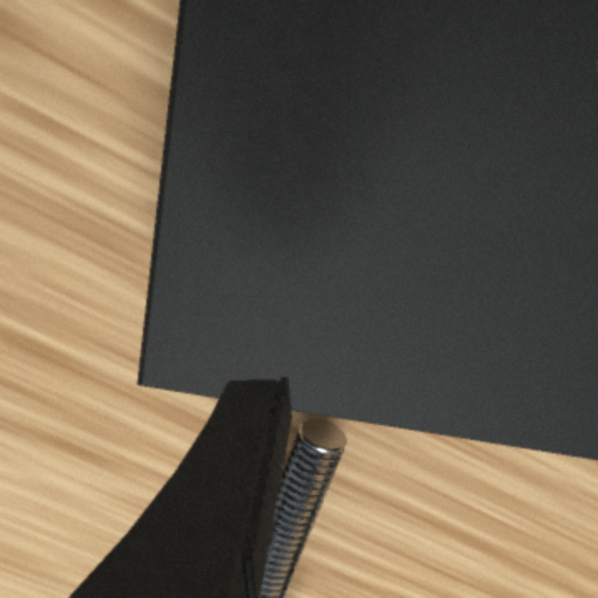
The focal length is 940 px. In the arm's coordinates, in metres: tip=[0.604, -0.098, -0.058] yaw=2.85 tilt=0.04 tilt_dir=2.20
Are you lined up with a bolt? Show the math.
Bolt: at (301, 499)
Going straight down, the gripper lands at: (514, 311)
Error right in the picture ≈ -0.031 m
Error up in the picture ≈ -0.037 m
Picture right, in the arm's axes = (cos(yaw), sin(yaw)) = (cos(2.85), sin(2.85)) = (-0.958, 0.287)
Picture up, in the arm's axes = (-sin(yaw), cos(yaw)) = (-0.287, -0.958)
Move = error right × picture right + error up × picture up = -0.031 × (-0.958, 0.287) + (-0.037) × (-0.287, -0.958) = (0.040, 0.027) m
Goal = tip + move = (0.604, -0.098) + (0.040, 0.027) = (0.644, -0.071) m
Distance to move = √(0.040² + 0.027²) = 0.048 m
Lined up (within 0.02 m)? 0.048 ≥ 0.02, so no
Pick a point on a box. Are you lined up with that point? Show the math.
Box: at (545, 216)
Going straight down, the gripper lands at: (514, 311)
Error right in the picture ≈ 0.004 m
Error up in the picture ≈ 0.013 m
Picture right, in the arm's axes = (cos(yaw), sin(yaw)) = (cos(2.85), sin(2.85)) = (-0.958, 0.287)
Picture up, in the arm's axes = (-sin(yaw), cos(yaw)) = (-0.287, -0.958)
Move = error right × picture right + error up × picture up = 0.004 × (-0.958, 0.287) + 0.013 × (-0.287, -0.958) = (-0.008, -0.011) m
Goal = tip + move = (0.604, -0.098) + (-0.008, -0.011) = (0.596, -0.109) m
Distance to move = √((-0.008)² + (-0.011)²) = 0.014 m
Lined up (within 0.02 m)? 0.014 < 0.02, so yes
